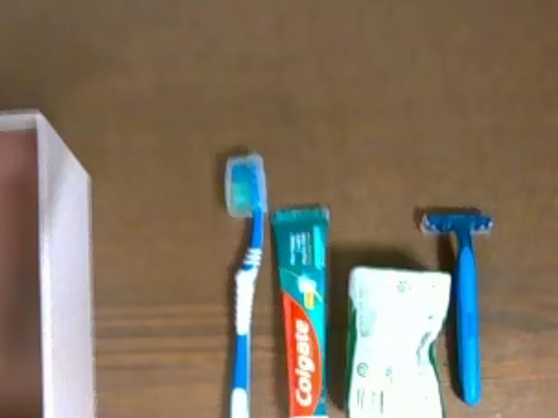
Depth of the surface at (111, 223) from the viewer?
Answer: around 367 millimetres
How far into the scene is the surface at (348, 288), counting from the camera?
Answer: around 347 millimetres
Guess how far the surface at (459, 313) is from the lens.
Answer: around 352 millimetres
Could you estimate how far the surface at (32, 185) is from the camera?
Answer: around 364 millimetres
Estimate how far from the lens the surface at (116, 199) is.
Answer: around 372 millimetres
